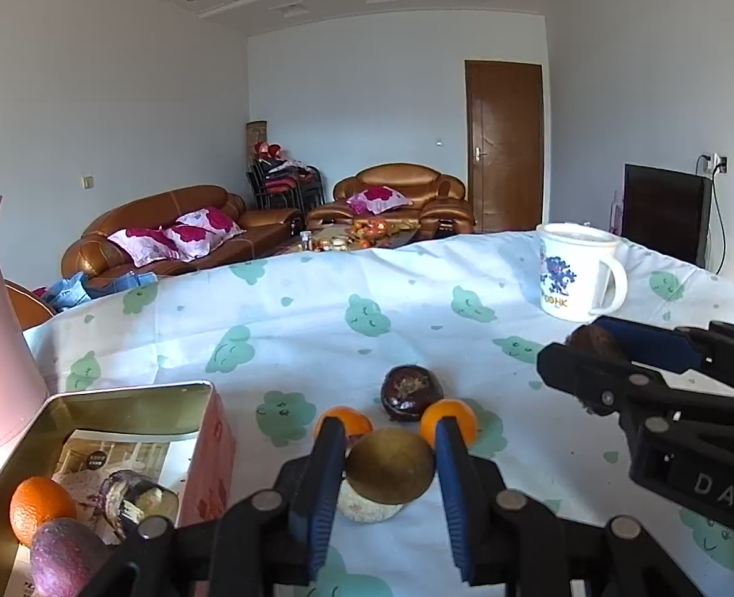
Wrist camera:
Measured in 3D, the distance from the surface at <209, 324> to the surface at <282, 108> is 4.54m.
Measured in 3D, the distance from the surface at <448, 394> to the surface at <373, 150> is 4.25m.
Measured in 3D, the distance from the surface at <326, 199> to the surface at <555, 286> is 4.20m.
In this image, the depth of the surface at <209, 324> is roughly 0.38m.
